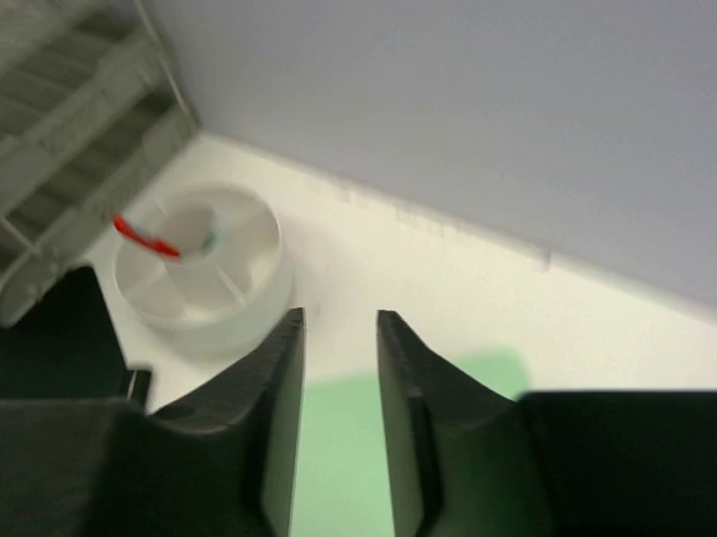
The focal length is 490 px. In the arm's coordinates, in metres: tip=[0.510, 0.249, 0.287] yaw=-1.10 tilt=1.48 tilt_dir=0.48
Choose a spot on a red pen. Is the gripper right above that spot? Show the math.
Red pen: at (138, 236)
Spot straight below the gripper: (369, 494)
Offset right in the picture ≈ -0.163 m
Offset up in the picture ≈ 0.152 m
Picture right, in the arm's axes = (cos(yaw), sin(yaw)) = (cos(-1.10), sin(-1.10)) = (0.454, -0.891)
Picture up, in the arm's axes = (-sin(yaw), cos(yaw)) = (0.891, 0.454)
Move = offset right × picture right + offset up × picture up = -0.163 × (0.454, -0.891) + 0.152 × (0.891, 0.454) = (0.061, 0.214) m
Target = tip + move = (0.510, 0.249) + (0.061, 0.214) = (0.571, 0.463) m
Length of the move = √(0.061² + 0.214²) = 0.223 m
Lined up (within 0.02 m)? 0.223 ≥ 0.02, so no
